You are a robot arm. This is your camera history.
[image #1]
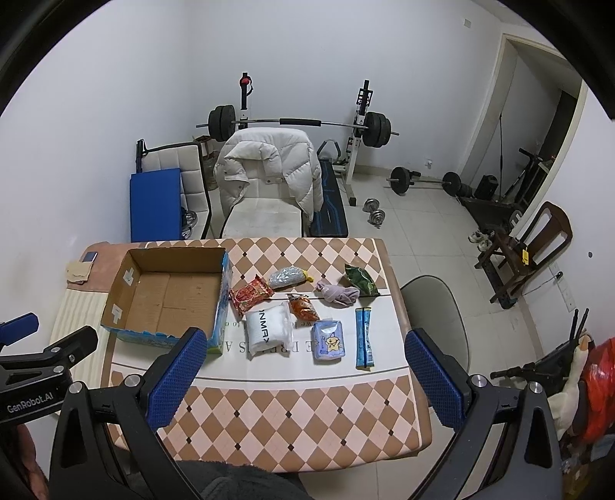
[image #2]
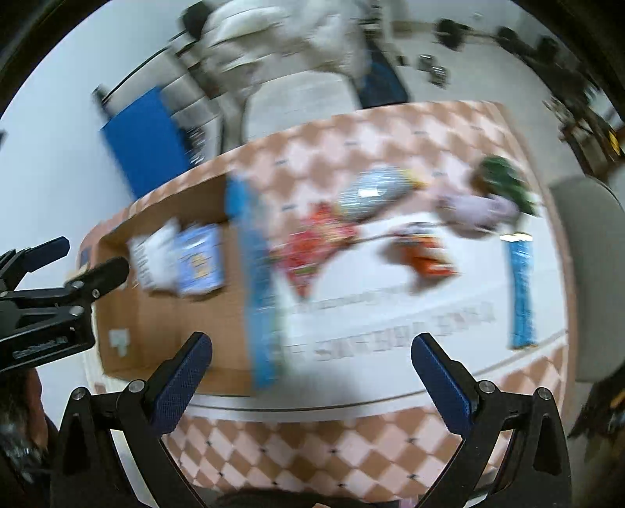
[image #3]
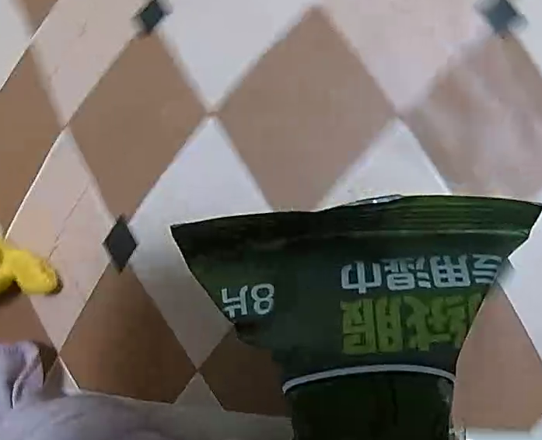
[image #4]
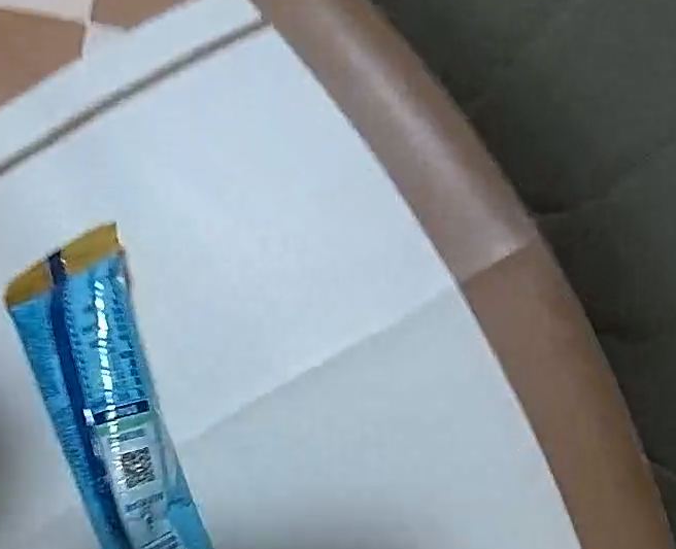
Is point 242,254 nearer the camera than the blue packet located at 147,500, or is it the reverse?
blue packet located at 147,500
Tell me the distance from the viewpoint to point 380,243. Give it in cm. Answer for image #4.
19.1
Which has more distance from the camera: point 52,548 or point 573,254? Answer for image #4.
point 573,254
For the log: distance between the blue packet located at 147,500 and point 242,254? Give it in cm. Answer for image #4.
7.5
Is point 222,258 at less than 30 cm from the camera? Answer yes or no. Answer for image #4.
Yes.
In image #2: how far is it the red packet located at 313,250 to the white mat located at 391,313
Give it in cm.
13.1
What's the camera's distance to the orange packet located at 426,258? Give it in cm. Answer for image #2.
27.0
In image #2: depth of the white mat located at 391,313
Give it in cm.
29.8
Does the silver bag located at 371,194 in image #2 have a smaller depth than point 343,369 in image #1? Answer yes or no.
Yes.
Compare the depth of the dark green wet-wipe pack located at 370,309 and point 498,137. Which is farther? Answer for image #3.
point 498,137
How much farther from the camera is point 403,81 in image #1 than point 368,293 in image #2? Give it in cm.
124.9
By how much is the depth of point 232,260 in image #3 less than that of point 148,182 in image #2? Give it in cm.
64.1
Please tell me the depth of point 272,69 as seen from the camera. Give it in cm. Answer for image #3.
14.4
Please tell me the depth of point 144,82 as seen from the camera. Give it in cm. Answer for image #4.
19.3
